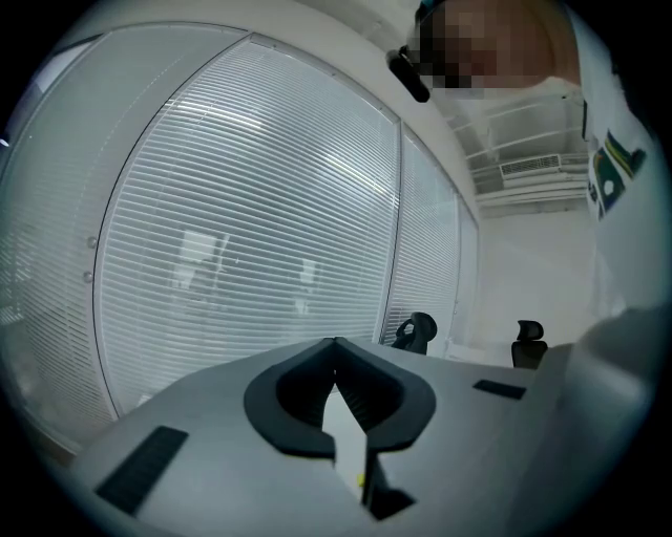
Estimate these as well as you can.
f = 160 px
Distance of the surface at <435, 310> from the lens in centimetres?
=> 105.3 cm.
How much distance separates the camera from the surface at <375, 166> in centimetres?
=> 67.9 cm.
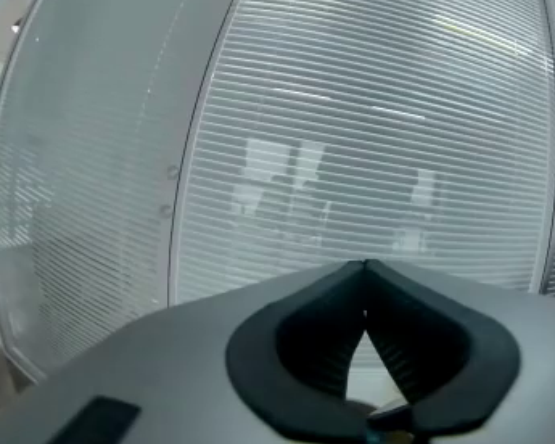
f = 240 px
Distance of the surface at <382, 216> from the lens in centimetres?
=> 53.8 cm.
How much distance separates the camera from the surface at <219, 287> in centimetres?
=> 63.1 cm.
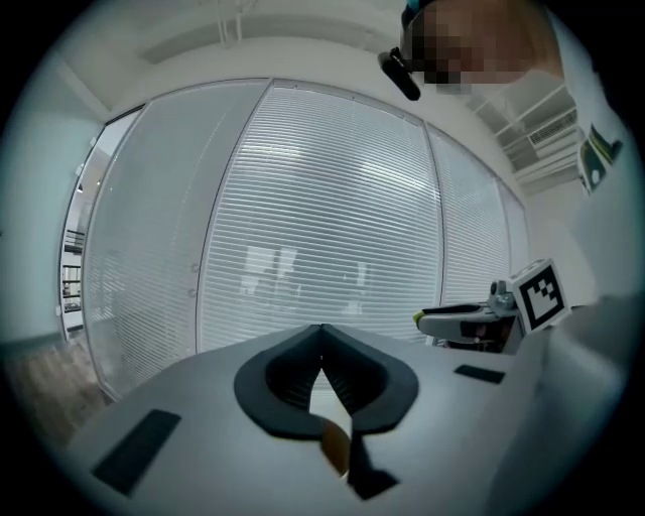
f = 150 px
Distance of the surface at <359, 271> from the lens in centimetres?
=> 57.5 cm.
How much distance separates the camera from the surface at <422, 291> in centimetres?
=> 62.2 cm.
